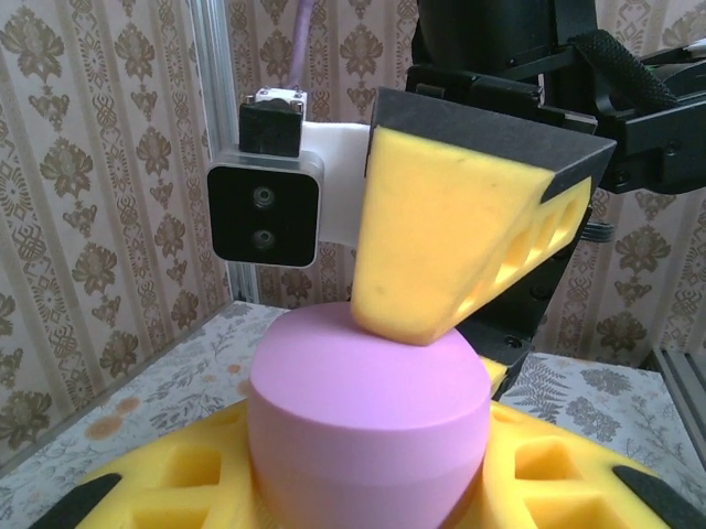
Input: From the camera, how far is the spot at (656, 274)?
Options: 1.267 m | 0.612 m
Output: 0.612 m
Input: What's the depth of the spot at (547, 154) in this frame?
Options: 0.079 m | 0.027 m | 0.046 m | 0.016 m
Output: 0.079 m
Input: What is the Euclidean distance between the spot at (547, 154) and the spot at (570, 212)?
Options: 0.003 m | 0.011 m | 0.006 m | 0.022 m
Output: 0.022 m
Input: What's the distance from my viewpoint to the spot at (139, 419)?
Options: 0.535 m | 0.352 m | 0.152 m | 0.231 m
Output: 0.535 m
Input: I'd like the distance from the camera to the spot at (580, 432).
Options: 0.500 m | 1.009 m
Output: 0.500 m
